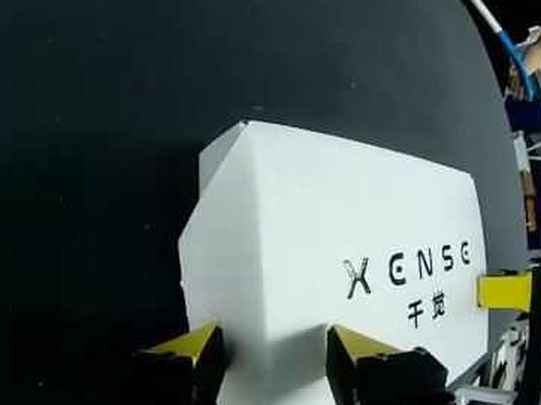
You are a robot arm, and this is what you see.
Q1. From the camera, how far is point x=60, y=42 (mm)? A rough figure will do.
A1. 107 millimetres

Q2. From the camera, how far is point x=100, y=127 (mm)? A rough figure will do.
A2. 116 millimetres

Q3. From the camera, how far is point x=217, y=48 (mm)? A rough figure will do.
A3. 152 millimetres

Q4. From the camera, how far is point x=217, y=99 (mm)? A rough figure will do.
A4. 147 millimetres

Q5. From the camera, how far is point x=117, y=21 (mm)? A rough figure will do.
A5. 123 millimetres

Q6. From the camera, how far is point x=440, y=316 (mm)? A rough figure will do.
A6. 146 millimetres

